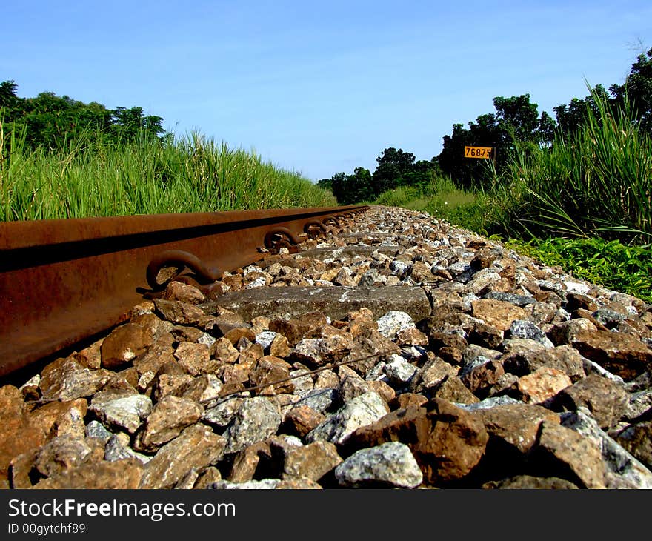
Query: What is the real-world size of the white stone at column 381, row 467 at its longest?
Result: Roughly 1.7 inches.
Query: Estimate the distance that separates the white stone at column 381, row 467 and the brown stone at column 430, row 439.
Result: Roughly 1.3 inches.
